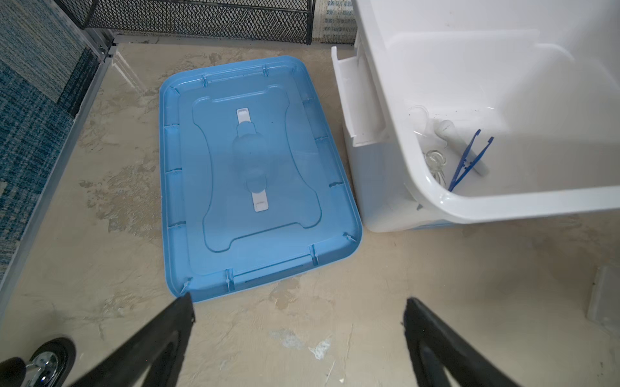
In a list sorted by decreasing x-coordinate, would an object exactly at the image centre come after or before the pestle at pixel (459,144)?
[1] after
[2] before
1
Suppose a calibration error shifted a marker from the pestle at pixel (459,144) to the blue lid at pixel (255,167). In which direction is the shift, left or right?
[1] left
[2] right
1
